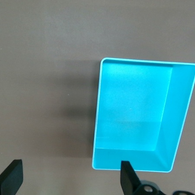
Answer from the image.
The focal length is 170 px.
Can you tell me the distance from the gripper's fingers to the cyan bin at pixel (181, 112), in cm?
Answer:
About 40.6 centimeters.
